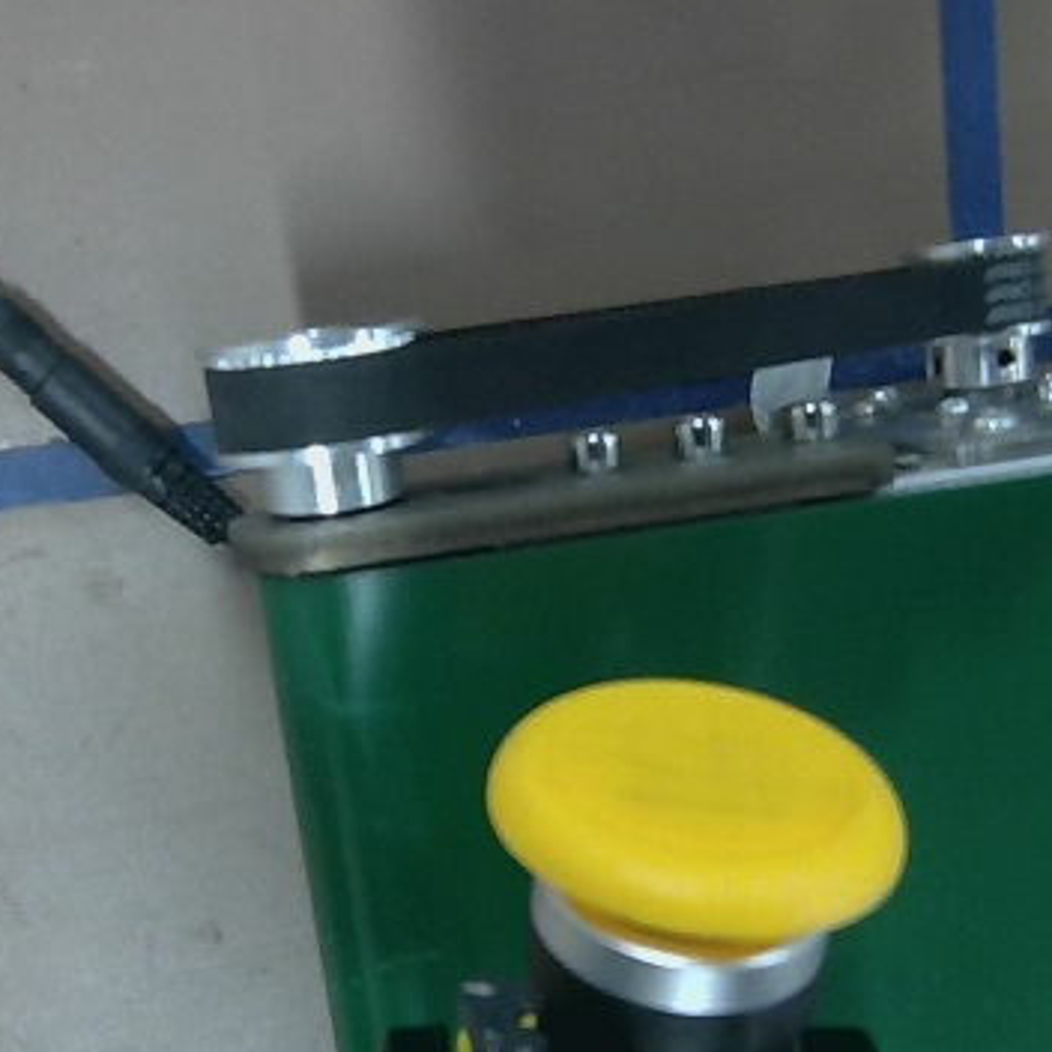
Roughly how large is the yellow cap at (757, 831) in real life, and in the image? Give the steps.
Actual span ≈ 3.9 cm
Edges: (494, 765), (900, 867)
Apparent span = √((900 - 494)² + (867 - 765)²) = 419 px
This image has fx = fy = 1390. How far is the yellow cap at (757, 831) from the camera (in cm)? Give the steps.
Distance = focal length · actual span / apparent span = 1390 · 3.9 / 419 = 12.9 cm
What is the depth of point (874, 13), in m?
0.229
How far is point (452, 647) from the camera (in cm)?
16.9
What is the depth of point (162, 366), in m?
0.225
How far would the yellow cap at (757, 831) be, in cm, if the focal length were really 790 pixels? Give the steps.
Distance = focal length · actual span / apparent span = 790 · 3.9 / 419 = 7.4 cm
